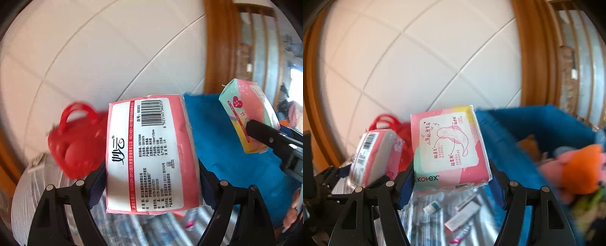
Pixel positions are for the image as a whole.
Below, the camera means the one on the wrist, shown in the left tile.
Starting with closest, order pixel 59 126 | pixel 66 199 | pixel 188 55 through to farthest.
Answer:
pixel 66 199
pixel 59 126
pixel 188 55

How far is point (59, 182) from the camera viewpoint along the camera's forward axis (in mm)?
360

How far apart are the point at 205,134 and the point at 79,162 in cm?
43.8

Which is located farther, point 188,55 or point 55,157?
point 188,55

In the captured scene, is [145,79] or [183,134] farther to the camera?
[145,79]

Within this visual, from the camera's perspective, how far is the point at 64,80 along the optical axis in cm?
41.1

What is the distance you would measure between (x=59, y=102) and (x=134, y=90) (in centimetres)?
41.6

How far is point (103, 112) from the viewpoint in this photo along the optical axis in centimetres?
41.9

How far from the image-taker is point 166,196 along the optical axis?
74 millimetres

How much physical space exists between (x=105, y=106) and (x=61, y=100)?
251 mm

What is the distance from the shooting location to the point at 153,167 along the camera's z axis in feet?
0.275

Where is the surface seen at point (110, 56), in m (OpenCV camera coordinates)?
(-0.198, -0.352, 0.474)

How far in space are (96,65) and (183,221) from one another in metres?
0.731

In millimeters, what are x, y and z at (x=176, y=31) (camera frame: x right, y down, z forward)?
(165, -617, 541)

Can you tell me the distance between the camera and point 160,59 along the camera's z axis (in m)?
0.599

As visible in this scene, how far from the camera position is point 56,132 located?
30.0cm

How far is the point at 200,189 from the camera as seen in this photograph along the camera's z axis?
0.075m
